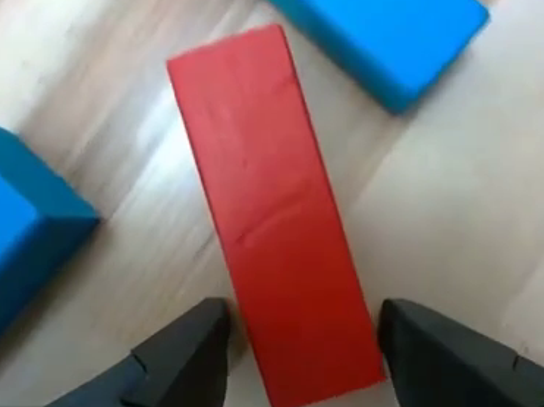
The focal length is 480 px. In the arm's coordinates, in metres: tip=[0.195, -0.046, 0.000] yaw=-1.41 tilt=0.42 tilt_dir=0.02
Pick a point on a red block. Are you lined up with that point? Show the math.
Red block: at (276, 211)
Going straight down, the gripper lands at: (302, 316)
Gap right in the picture ≈ -0.008 m
Gap up in the picture ≈ 0.022 m
Picture right, in the arm's axes = (cos(yaw), sin(yaw)) = (cos(-1.41), sin(-1.41)) = (0.160, -0.987)
Picture up, in the arm's axes = (-sin(yaw), cos(yaw)) = (0.987, 0.160)
Move = gap right * picture right + gap up * picture up = -0.008 * (0.160, -0.987) + 0.022 * (0.987, 0.160) = (0.020, 0.011) m
New position = tip + move = (0.195, -0.046) + (0.020, 0.011) = (0.215, -0.035) m
Distance to move = sqrt(0.020^2 + 0.011^2) = 0.023 m
Lined up (within 0.02 m)? 0.023 >= 0.02, so no
